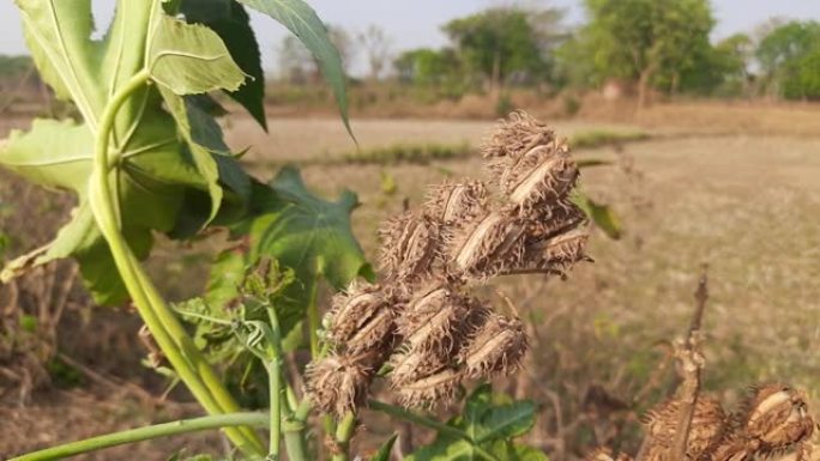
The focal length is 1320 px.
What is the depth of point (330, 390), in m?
0.392
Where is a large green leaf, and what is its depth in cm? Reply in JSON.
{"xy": [294, 243], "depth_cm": 55.9}
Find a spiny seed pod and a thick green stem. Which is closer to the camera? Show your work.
Spiny seed pod: at (776, 418), depth ≈ 39.3 cm
Thick green stem: at (146, 290), depth ≈ 49.0 cm
Compare the depths: 39.3 < 49.0
Answer: spiny seed pod
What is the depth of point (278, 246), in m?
0.558
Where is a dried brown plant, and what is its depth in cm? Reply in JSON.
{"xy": [447, 273], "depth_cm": 38.8}
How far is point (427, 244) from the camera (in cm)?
39.0
